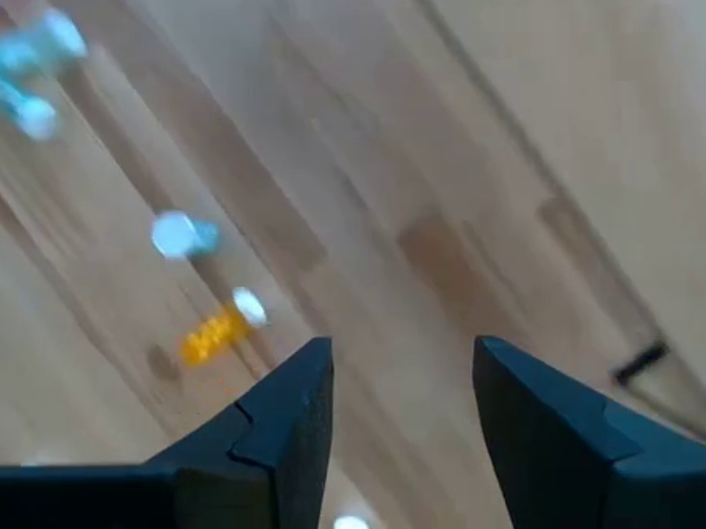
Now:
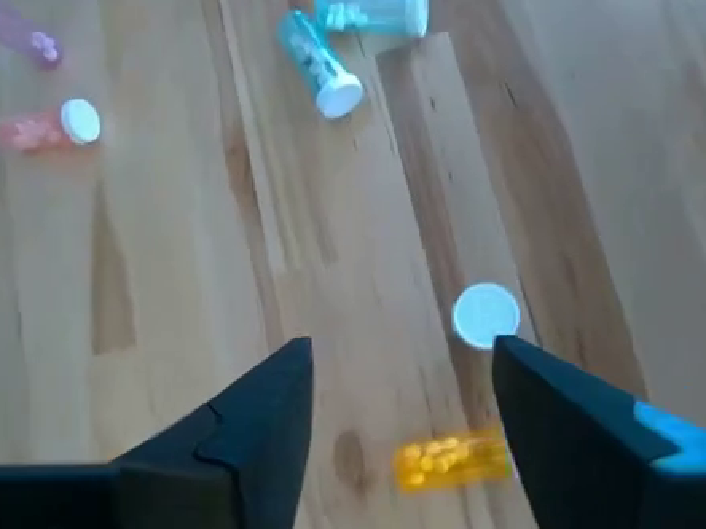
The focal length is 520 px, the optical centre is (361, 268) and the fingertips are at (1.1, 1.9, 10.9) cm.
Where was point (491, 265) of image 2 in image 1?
[199, 201]
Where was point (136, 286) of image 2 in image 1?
out of view
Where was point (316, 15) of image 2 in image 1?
out of view
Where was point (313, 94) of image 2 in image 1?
[20, 124]
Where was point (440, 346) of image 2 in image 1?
[185, 265]
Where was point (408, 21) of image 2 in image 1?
[66, 46]
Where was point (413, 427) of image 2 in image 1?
[186, 321]
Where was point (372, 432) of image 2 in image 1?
[164, 339]
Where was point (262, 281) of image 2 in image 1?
[51, 277]
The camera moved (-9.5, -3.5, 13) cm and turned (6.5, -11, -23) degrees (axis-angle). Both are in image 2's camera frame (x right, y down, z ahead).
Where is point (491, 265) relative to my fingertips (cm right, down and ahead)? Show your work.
Same point in image 1: (199, 201)
Lens distortion: small
Corrected for the turn = (199, 201) rotated by (-6.5, 11, 23) degrees = (328, 224)
Disparity in x = 328 - 491 = -163 px
Pixels from centre = 328 - 361 = -33 px
Depth = (focal length * move right - pixels from centre * move ahead) / disparity = (520 * (-9.5) - (-33) * 13) / (-163) = (-4940 - (-429)) / (-163) = -4511 / (-163) = 27.7 cm
Right of the camera = (x - centre x) * depth / focal length = (491 - 361) * 27.7 / 520 = 6.9 cm
Down from the camera = (y - centre y) * depth / focal length = (265 - 268) * 27.7 / 520 = -0.2 cm
Offset = (right, down, depth) - fingertips = (6.9, -0.2, 27.7) - (1.1, 1.9, 10.9) = (5.8, -2.1, 16.8) cm
Would the fingertips close on that exact spot? no
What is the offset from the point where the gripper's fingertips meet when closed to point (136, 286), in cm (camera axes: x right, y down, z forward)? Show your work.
Same point in image 1: out of view, so can't triangulate
Depth: about 31.6 cm
Right of the camera = (x - centre x) * depth / focal length = (136 - 361) * 31.6 / 520 = -13.7 cm
Down from the camera = (y - centre y) * depth / focal length = (286 - 268) * 31.6 / 520 = 1.1 cm
Offset = (right, down, depth) - fingertips = (-13.7, 1.1, 31.6) - (1.1, 1.9, 10.9) = (-14.8, -0.8, 20.7) cm
Would the fingertips close on that exact spot? no
